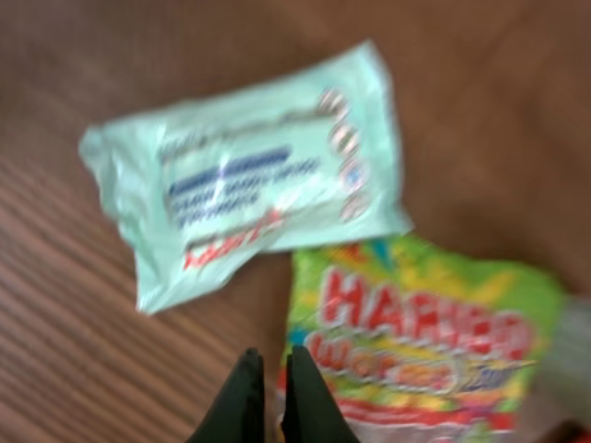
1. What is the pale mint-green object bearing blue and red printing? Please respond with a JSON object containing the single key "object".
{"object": "packet"}
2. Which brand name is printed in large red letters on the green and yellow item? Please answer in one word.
Haribo
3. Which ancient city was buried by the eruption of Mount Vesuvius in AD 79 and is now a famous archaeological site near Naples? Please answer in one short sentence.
The city was Pompeii.
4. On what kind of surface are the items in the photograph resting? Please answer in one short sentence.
The items are resting on a brown, wood-like surface.
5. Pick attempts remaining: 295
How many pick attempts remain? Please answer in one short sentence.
There are 295 pick attempts remaining.
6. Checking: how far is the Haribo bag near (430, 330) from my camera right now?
7.5 inches
